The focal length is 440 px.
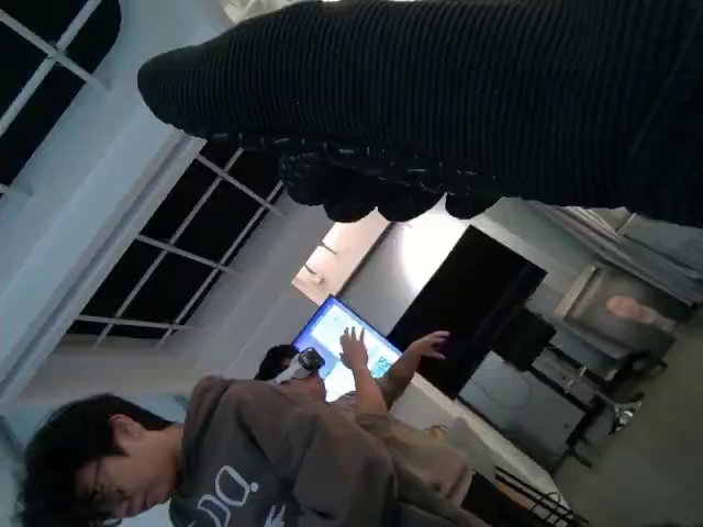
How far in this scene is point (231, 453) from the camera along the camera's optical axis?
674 mm

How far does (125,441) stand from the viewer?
68.6 cm

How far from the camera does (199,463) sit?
27.61 inches

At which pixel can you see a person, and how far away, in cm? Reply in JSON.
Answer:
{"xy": [165, 460], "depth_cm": 70.9}

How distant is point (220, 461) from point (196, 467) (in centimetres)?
5.5

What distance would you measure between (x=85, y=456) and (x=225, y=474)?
207 mm

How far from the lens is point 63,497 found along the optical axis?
0.622 metres

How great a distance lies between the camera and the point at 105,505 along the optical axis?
64.5 cm

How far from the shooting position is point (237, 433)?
0.682 meters

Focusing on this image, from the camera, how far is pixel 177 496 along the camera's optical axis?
0.711 meters

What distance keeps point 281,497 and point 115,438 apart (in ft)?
0.907

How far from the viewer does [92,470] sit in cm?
64.6

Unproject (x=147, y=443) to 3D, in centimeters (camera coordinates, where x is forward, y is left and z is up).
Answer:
(70.4, 32.4, -29.0)

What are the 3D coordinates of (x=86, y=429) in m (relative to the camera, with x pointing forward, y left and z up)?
(0.666, 0.400, -0.254)
